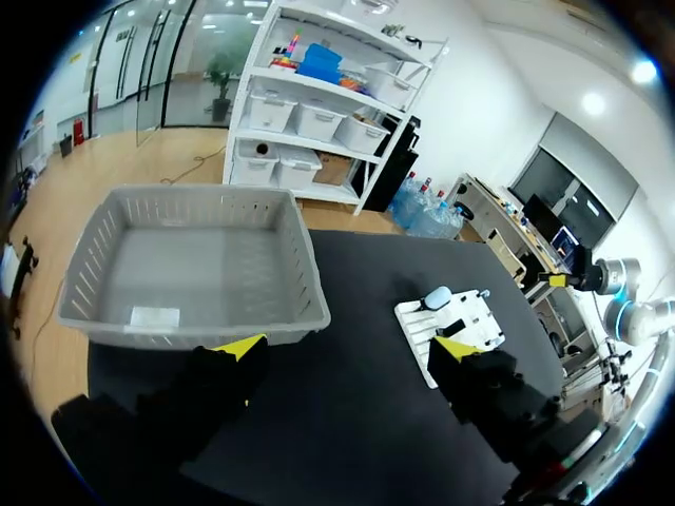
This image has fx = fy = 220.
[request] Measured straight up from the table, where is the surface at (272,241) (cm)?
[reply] 0.0cm.
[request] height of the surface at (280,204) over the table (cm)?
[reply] 5.8cm.
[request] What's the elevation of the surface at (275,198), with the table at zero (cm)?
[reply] 6.6cm.
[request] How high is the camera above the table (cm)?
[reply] 26.8cm.
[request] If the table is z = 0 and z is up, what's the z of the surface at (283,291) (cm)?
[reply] 0.0cm.
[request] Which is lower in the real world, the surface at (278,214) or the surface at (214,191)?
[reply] The surface at (278,214).
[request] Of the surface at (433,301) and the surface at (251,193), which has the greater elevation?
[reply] The surface at (251,193).
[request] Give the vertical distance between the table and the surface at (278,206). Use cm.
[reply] 5.2cm.
